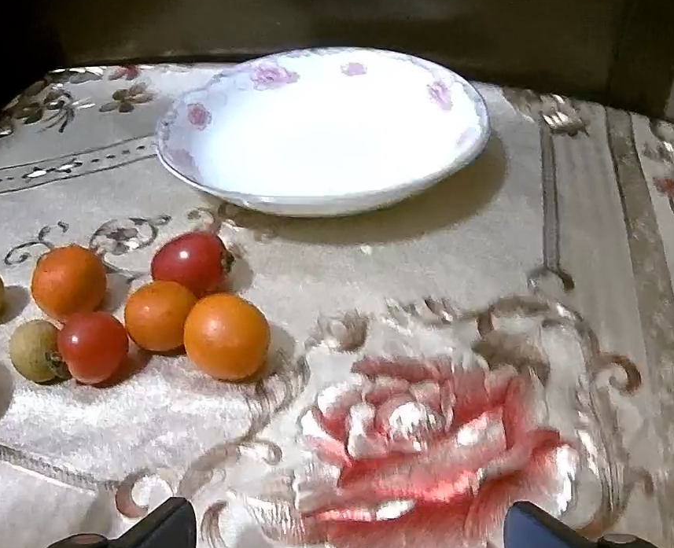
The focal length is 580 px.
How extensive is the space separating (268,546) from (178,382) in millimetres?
78

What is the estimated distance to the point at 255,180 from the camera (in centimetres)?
30.7

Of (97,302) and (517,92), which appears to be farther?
(517,92)

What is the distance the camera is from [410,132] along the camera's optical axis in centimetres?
33.3

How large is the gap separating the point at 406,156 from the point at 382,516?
0.204 m

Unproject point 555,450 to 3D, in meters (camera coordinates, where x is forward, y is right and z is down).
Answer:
(0.186, 0.076, 0.059)

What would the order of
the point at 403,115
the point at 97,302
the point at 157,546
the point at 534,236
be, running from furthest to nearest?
the point at 403,115 > the point at 534,236 > the point at 97,302 > the point at 157,546

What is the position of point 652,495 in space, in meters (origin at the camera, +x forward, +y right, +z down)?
(0.168, 0.109, 0.072)

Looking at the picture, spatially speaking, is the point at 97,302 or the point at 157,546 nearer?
the point at 157,546

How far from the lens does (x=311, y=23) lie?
40.1 cm

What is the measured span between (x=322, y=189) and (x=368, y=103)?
0.303 ft

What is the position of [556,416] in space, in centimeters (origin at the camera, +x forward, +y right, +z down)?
(19.7, 8.0, 5.0)

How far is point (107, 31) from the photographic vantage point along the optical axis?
43.2 cm

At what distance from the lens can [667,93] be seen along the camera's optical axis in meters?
0.359

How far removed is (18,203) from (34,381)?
156mm

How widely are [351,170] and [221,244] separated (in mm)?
96

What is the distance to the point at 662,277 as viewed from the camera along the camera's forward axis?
0.819 feet

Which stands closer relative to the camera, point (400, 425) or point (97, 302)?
point (400, 425)

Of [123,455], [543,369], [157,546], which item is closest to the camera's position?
[157,546]

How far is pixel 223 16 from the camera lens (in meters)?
0.409

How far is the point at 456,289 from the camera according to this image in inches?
9.80

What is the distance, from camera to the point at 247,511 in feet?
0.580

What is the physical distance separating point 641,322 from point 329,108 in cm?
22.6
